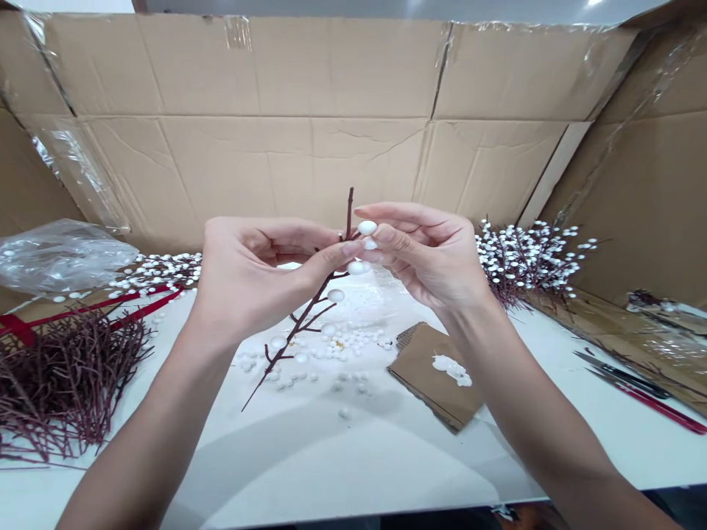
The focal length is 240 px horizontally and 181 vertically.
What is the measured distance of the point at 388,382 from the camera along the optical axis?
32.7 centimetres

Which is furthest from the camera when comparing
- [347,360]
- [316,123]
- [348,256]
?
[316,123]

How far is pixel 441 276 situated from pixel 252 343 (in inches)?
13.57

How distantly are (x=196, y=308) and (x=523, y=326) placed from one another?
0.532 metres

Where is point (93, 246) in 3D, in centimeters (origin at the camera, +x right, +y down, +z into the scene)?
(-56.2, -5.4, 46.3)

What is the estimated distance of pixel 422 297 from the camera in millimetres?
188

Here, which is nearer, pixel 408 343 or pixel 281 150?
pixel 408 343

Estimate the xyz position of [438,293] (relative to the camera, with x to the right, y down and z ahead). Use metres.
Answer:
(0.057, 0.025, 0.167)

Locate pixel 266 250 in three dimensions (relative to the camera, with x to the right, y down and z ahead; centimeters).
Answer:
(-5.4, -1.2, 14.3)

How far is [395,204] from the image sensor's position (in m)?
0.148

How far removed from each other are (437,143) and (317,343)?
60.2 centimetres

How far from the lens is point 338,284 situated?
19.25 inches

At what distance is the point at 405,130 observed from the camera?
512 millimetres

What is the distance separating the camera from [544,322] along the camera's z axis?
47.6 centimetres

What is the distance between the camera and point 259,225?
0.114m

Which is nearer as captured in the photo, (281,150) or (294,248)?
(294,248)

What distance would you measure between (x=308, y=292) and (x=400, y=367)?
0.303 metres

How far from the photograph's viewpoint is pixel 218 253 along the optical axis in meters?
0.107

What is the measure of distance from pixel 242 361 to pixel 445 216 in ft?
1.208

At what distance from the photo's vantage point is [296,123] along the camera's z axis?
47.7 cm

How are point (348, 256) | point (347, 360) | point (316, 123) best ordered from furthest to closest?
point (316, 123) → point (347, 360) → point (348, 256)

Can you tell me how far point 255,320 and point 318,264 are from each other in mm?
47

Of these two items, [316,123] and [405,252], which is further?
[316,123]
